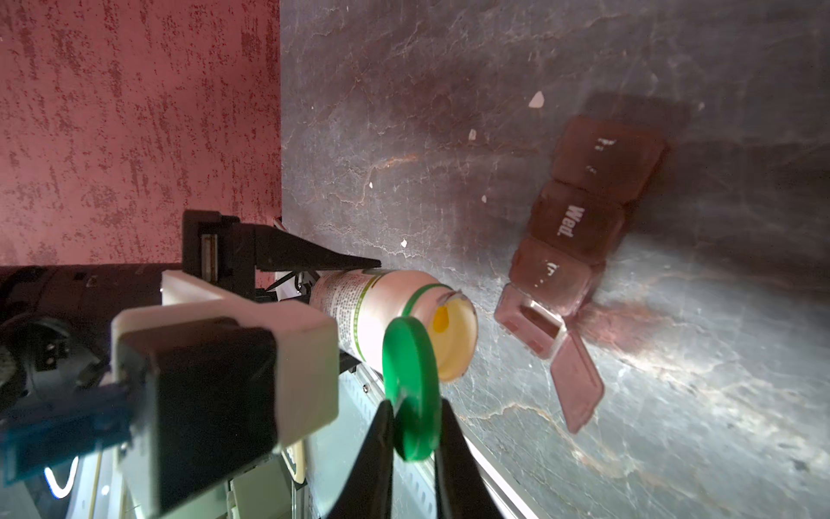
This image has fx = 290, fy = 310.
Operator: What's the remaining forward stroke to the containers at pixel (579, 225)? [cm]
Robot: Still 6.6 cm.
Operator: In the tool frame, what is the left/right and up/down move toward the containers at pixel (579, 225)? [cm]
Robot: 8.2 cm right and 3.6 cm up to line up with the containers at pixel (579, 225).
